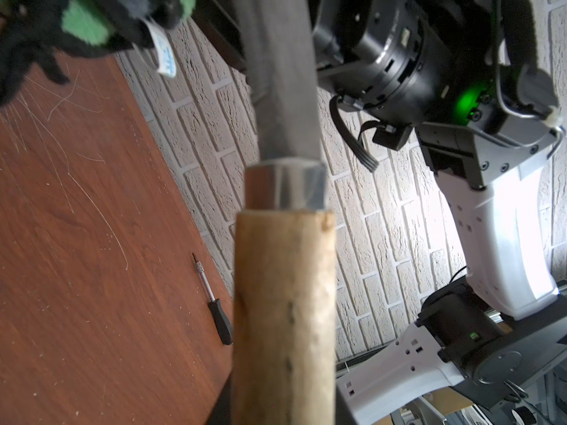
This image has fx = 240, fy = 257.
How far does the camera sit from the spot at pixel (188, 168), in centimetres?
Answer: 53.8 cm
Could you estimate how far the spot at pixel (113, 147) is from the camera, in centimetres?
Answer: 33.9 cm
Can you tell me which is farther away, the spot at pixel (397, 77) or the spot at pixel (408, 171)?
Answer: the spot at pixel (408, 171)
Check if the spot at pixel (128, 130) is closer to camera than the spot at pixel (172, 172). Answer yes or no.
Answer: yes
